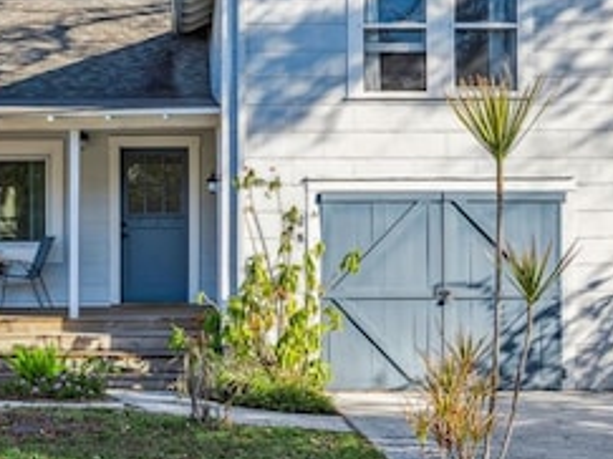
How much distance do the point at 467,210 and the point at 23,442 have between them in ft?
17.8

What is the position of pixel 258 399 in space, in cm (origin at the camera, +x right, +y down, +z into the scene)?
(-42, 148, 964)

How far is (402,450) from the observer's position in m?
7.59

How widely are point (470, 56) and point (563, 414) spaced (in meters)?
3.73

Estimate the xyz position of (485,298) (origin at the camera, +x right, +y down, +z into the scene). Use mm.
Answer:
(1808, 699, 11211)

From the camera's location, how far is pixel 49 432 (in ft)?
25.2

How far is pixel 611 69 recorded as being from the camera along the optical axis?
1115cm

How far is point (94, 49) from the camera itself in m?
14.6

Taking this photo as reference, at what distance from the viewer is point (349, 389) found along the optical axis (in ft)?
36.3

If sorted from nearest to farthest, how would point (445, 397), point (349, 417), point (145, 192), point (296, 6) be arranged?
point (445, 397)
point (349, 417)
point (296, 6)
point (145, 192)

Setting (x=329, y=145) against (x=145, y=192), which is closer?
(x=329, y=145)

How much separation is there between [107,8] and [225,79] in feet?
18.7

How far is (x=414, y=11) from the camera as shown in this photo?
36.4 ft

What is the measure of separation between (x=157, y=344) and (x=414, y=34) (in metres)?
4.15

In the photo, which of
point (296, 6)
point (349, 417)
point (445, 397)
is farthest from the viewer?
point (296, 6)

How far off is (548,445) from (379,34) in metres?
4.74

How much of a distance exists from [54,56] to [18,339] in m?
4.46

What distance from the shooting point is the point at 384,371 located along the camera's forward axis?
36.4ft

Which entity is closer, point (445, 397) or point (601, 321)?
point (445, 397)

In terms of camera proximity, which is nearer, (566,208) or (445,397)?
(445,397)

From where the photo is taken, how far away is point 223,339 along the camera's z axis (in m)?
10.4

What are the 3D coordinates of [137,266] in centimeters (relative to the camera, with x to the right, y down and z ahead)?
(-208, 45, 1356)

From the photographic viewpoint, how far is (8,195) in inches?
533
